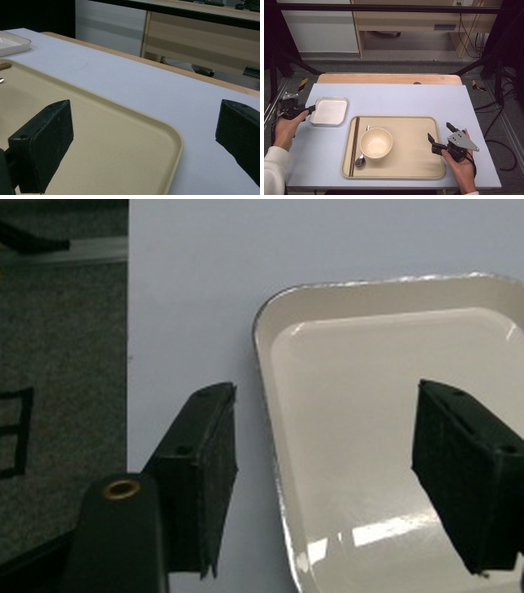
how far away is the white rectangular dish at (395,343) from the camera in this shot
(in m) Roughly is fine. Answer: The white rectangular dish at (395,343) sits about 0.20 m away.
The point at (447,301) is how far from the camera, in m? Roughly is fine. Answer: The point at (447,301) sits about 0.21 m away.
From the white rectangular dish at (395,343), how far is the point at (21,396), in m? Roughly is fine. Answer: Around 0.90 m, point to point.
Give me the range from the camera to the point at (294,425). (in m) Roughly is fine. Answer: 0.18 m, roughly.
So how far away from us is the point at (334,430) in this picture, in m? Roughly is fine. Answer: 0.18 m, roughly.
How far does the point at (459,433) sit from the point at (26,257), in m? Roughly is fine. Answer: Somewhere around 1.27 m.
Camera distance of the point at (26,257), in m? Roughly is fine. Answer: About 1.11 m.
